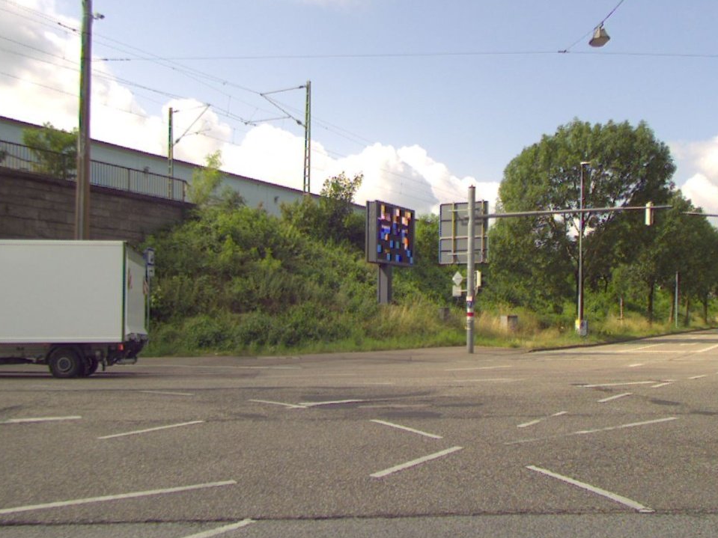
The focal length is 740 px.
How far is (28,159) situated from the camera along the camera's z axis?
2900cm

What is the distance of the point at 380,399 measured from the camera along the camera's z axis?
446 inches

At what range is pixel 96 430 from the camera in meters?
8.34

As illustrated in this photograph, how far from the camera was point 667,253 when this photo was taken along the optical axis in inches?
2548

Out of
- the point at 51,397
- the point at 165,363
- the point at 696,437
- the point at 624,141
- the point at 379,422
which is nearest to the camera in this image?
the point at 696,437

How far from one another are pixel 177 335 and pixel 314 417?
17654 mm

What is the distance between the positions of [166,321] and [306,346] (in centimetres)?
516

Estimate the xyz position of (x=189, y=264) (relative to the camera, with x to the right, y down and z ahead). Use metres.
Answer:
(-6.69, -0.16, 29.48)

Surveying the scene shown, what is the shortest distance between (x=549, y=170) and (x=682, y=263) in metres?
29.8

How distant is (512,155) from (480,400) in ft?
123

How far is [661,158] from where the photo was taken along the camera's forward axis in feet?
142

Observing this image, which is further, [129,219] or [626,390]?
[129,219]

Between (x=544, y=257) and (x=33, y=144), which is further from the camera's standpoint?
(x=544, y=257)

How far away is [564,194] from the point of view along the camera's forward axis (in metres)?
43.7

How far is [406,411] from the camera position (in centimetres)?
972

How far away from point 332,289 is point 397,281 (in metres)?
7.03

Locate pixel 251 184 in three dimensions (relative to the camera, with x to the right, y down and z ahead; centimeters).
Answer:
(-1145, -862, 7942)

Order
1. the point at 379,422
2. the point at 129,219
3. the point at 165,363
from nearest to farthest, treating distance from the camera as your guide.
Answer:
the point at 379,422 < the point at 165,363 < the point at 129,219

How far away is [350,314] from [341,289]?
8.11ft

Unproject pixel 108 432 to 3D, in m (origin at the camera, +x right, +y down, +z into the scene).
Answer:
(-2.78, 1.74, 8.18)

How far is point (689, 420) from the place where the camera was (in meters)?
8.82

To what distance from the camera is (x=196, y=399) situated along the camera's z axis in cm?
1145

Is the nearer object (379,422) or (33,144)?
(379,422)
